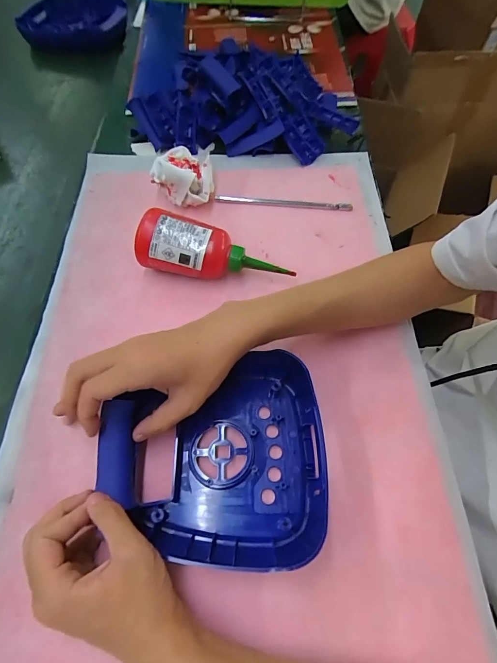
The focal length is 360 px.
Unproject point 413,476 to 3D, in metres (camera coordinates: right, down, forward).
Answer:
(0.142, 0.125, 0.316)

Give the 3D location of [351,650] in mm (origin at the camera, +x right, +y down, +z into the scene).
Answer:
(73, 224, 261)

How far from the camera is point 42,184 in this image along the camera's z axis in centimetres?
49.6

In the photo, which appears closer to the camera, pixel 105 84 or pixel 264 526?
pixel 264 526

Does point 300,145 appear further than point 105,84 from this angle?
No

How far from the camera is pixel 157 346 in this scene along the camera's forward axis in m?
0.280

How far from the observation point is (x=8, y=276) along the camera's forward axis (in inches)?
17.09

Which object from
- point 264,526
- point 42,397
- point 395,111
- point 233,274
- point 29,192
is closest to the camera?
point 264,526

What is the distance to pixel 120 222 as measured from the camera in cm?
45.7

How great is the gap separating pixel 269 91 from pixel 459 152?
2.858ft

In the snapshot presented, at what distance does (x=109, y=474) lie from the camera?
28.1 centimetres

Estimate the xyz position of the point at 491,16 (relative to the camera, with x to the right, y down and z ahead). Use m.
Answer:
(1.119, -1.450, 1.657)

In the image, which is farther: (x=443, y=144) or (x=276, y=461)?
(x=443, y=144)

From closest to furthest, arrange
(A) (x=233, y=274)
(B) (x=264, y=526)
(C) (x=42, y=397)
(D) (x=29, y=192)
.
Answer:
(B) (x=264, y=526), (C) (x=42, y=397), (A) (x=233, y=274), (D) (x=29, y=192)

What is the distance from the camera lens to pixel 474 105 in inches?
39.92

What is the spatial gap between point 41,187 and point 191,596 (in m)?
0.512

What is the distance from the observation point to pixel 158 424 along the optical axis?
291mm

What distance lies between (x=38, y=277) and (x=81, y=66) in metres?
0.461

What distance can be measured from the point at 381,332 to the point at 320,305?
92 mm

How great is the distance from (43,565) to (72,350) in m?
0.197

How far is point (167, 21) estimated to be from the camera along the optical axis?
66.2cm

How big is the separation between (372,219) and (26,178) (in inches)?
18.63

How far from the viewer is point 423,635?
267 mm
